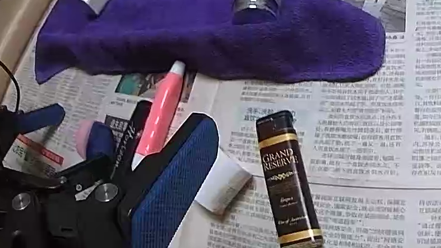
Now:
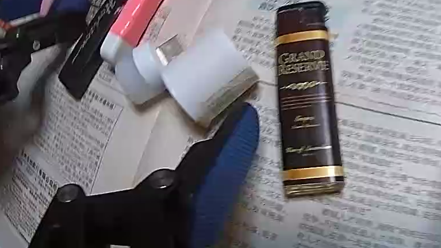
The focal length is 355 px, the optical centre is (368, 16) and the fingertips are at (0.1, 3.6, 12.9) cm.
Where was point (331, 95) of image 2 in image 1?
[304, 179]
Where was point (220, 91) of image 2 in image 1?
[225, 188]
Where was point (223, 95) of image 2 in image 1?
[228, 191]
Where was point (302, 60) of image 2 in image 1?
[278, 157]
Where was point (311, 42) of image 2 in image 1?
[284, 143]
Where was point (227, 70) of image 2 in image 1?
[228, 173]
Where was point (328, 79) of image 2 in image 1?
[299, 168]
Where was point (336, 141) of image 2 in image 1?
[312, 211]
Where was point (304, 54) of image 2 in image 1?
[279, 153]
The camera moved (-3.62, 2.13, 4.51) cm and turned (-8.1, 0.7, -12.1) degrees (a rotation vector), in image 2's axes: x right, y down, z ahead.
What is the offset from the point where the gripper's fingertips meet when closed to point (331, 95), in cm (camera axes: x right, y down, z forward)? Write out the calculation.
Same point in image 1: (304, 179)
Lens distortion: too large to triangulate
Estimated depth ≈ 13.1 cm
Right of the camera = (x - centre x) · depth / focal length = (331 - 368) · 13.1 / 355 = -1.4 cm
Down from the camera = (y - centre y) · depth / focal length = (95 - 16) · 13.1 / 355 = 2.9 cm
Offset = (right, down, depth) - fingertips = (-1.4, 2.9, 13.1) - (0.1, 3.6, 12.9) = (-1.5, -0.7, 0.2) cm
Between the fingers? yes
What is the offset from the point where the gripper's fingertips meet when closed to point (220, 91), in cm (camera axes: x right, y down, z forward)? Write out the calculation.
Same point in image 1: (225, 188)
Lens distortion: too large to triangulate
Estimated depth ≈ 12.2 cm
Right of the camera ≈ -5.5 cm
Down from the camera ≈ 2.8 cm
Offset = (right, down, depth) - fingertips = (-5.5, 2.8, 12.2) - (0.1, 3.6, 12.9) = (-5.6, -0.8, -0.7) cm
Between the fingers? no
